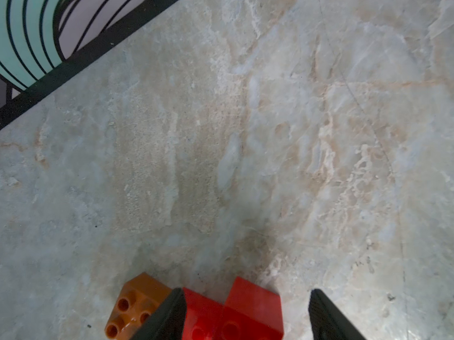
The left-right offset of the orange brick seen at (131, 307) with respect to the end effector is seven centimetres to the left.
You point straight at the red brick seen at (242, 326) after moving zero centimetres to the left and two centimetres down.
